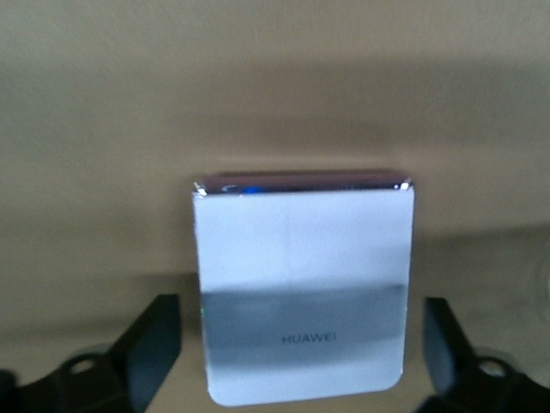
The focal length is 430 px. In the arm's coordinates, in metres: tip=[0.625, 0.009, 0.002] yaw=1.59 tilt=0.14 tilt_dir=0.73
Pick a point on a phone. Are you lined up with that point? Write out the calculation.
Phone: pixel (303, 285)
Spot straight below the gripper: (306, 309)
Gap right in the picture ~ -0.001 m
Gap up in the picture ~ 0.016 m
Picture right, in the arm's axes = (cos(yaw), sin(yaw)) = (cos(1.59), sin(1.59)) = (-0.019, 1.000)
Picture up, in the arm's axes = (-sin(yaw), cos(yaw)) = (-1.000, -0.019)
Move = gap right * picture right + gap up * picture up = -0.001 * (-0.019, 1.000) + 0.016 * (-1.000, -0.019) = (-0.016, -0.001) m
Goal = tip + move = (0.625, 0.009) + (-0.016, -0.001) = (0.609, 0.008) m
Length of the move = sqrt((-0.016)**2 + (-0.001)**2) = 0.016 m
Lined up (within 0.02 m)? 0.016 < 0.02, so yes
